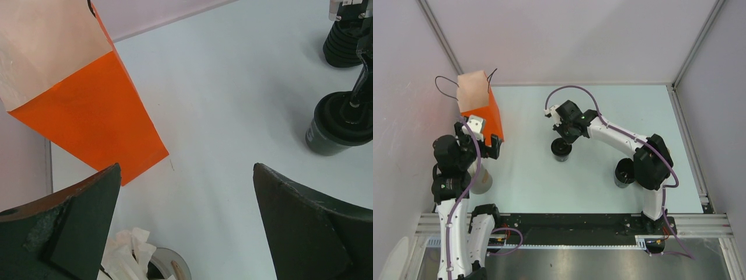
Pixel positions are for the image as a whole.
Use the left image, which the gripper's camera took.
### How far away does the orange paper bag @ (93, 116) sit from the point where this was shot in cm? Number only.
25.7

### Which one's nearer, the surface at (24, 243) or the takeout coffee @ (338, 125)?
surface at (24, 243)

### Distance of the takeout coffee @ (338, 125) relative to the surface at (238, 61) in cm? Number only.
27.2

